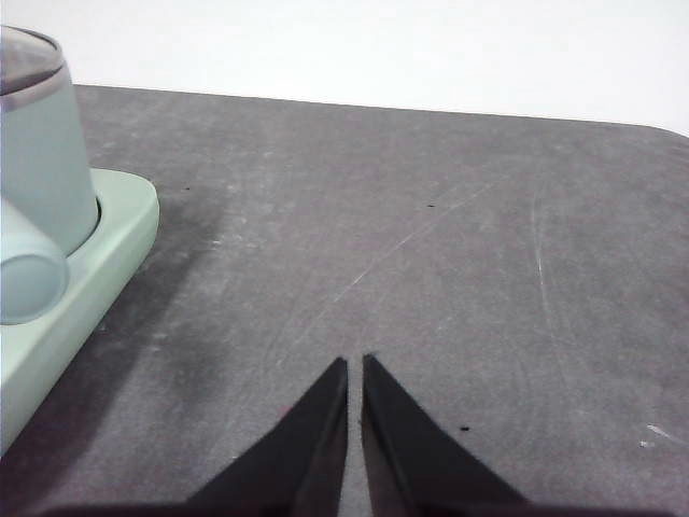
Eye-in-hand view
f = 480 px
the spot at pixel [24, 475] depth from viewpoint ... 21.3 cm
the spot at pixel [241, 320] camera distance ... 30.5 cm
the spot at pixel [218, 449] vs the spot at pixel [170, 344] farther ... the spot at pixel [170, 344]
sensor-to-spot at pixel [339, 310] distance ... 31.9 cm
the spot at pixel [496, 439] camera depth ... 24.5 cm
the spot at pixel [282, 235] depth estimate ... 39.0 cm
the spot at pixel [170, 344]–the spot at pixel [218, 449] distance ... 7.9 cm
